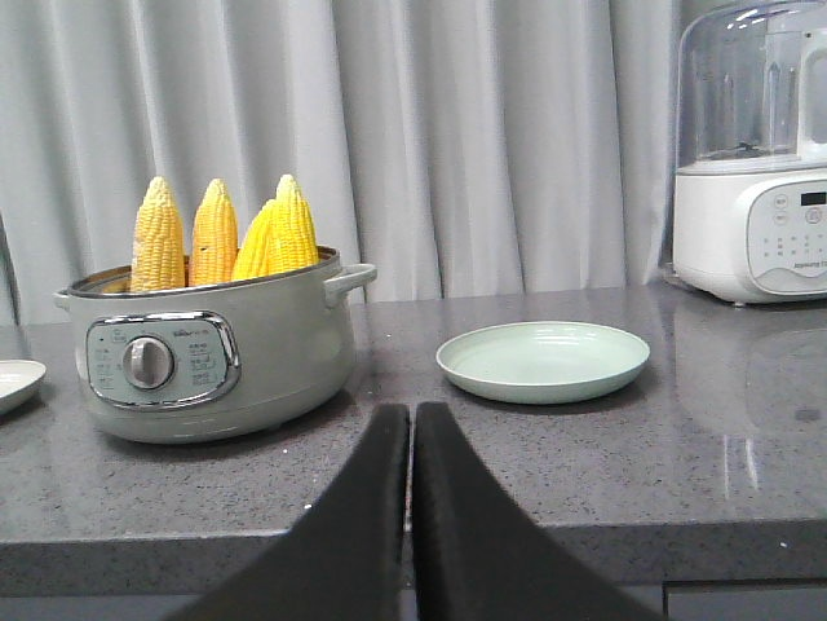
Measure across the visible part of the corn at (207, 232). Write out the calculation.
True size ≈ 4.5 cm
Edge pixels: (192, 231), (237, 234)
Size in the image = √((237 − 192)² + (234 − 231)²) = 45 px
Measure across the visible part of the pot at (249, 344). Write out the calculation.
True size ≈ 22.6 cm
Edge pixels: (76, 362), (351, 335)
Size in the image = √((351 − 76)² + (362 − 335)²) = 276 px
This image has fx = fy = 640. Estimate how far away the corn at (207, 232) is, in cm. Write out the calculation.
Distance = focal length × true size / size in the image = 640 × 4.5 / 45 = 64.0 cm
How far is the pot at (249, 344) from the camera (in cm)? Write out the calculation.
Distance = focal length × true size / size in the image = 640 × 22.6 / 276 = 52.4 cm
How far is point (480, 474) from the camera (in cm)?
9.0
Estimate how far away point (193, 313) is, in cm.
48.4
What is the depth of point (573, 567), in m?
0.069
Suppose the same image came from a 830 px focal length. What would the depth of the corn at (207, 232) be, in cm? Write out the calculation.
Distance = focal length × true size / size in the image = 830 × 4.5 / 45 = 83.0 cm
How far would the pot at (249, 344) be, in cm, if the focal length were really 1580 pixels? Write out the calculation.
Distance = focal length × true size / size in the image = 1580 × 22.6 / 276 = 129.4 cm
